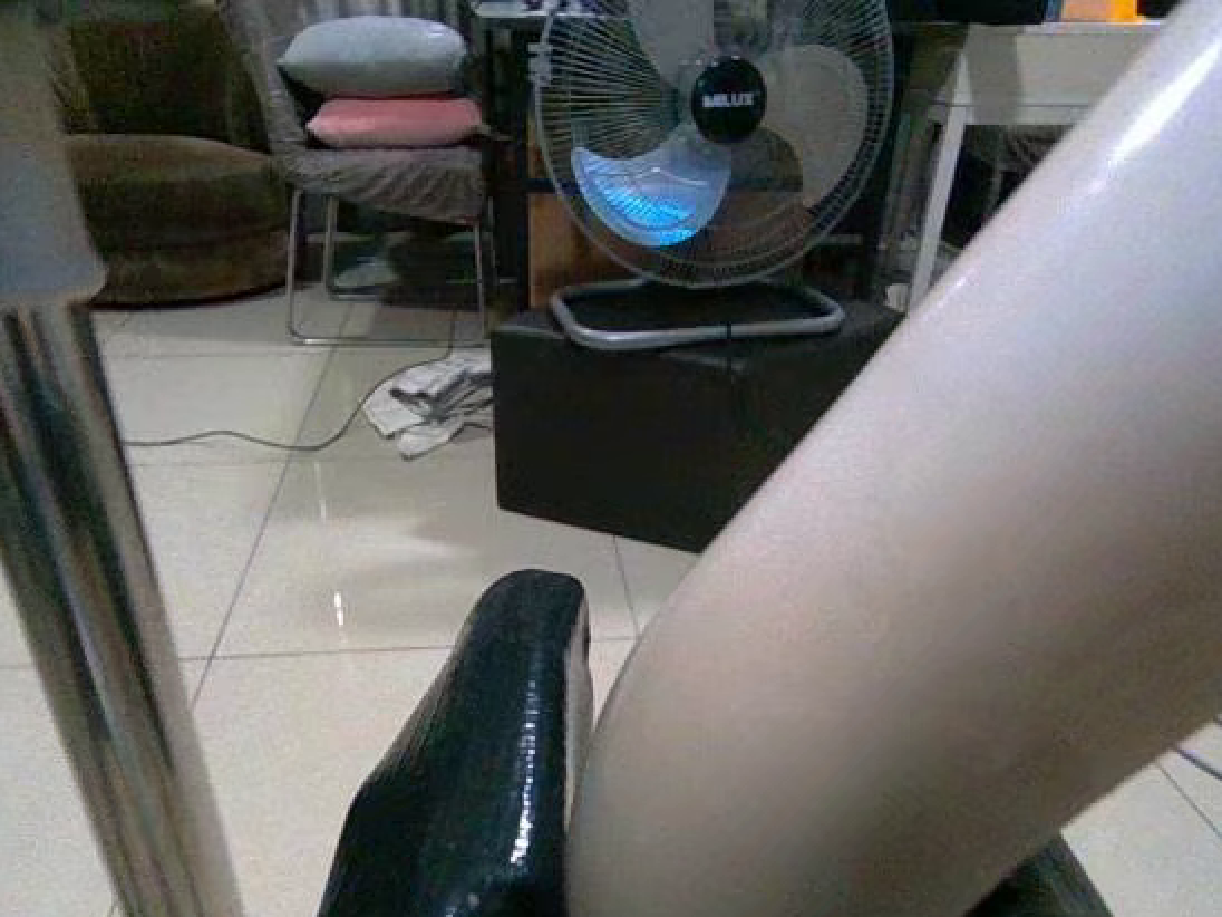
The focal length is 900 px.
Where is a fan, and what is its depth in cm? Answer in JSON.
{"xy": [710, 134], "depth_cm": 100.7}
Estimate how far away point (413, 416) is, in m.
1.48
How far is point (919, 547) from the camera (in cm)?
6.2
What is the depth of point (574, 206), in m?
1.07
